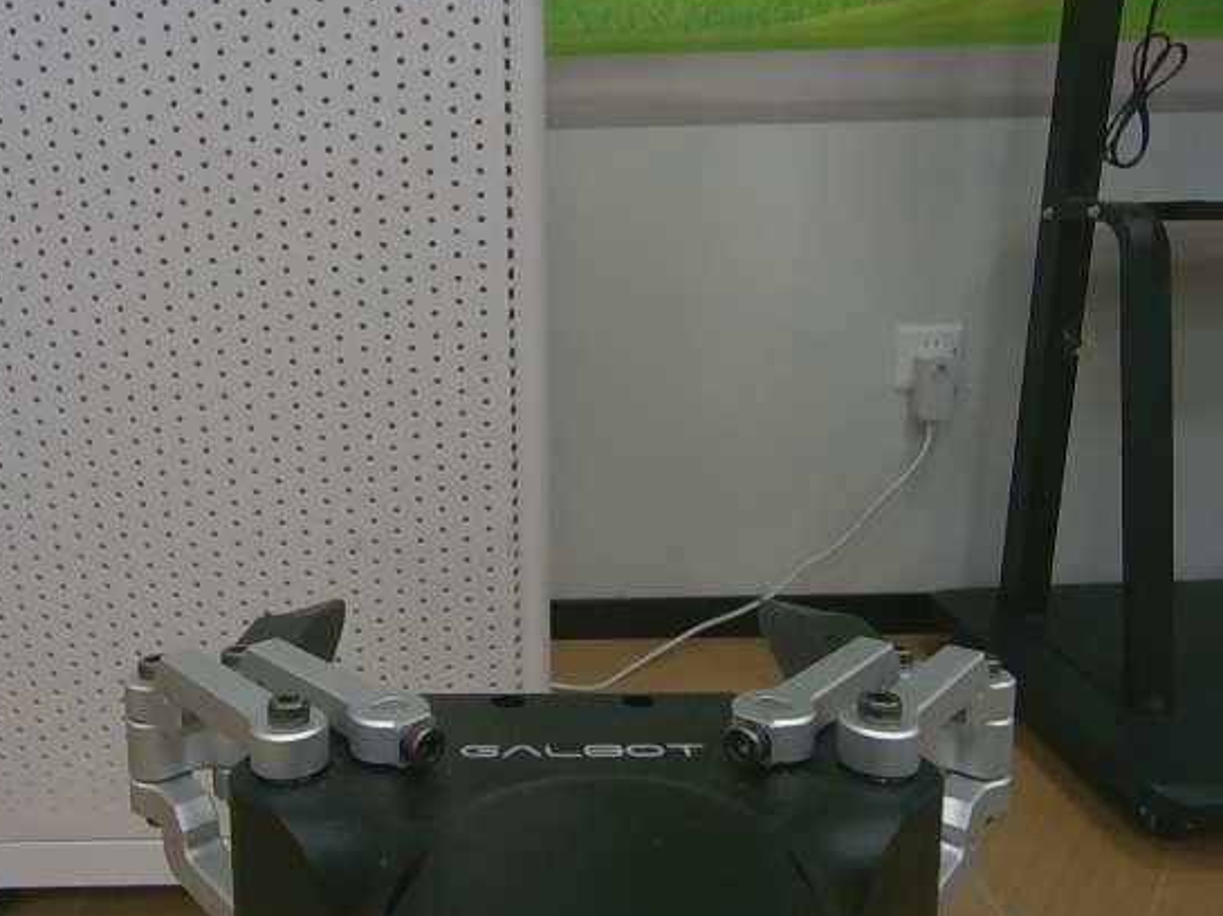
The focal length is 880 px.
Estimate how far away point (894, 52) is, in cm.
107.1
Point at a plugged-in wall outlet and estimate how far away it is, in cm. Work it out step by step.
Pixel: (921, 340)
Opposite edges: (896, 358), (961, 358)
Size in pixels = 961 - 896 = 65 px
Actual size ~ 8.2 cm
Distance = focal length * actual size / size in pixels = 880 * 8.2 / 65 = 111.0 cm
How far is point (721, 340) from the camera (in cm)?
115.5
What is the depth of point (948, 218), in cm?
111.6
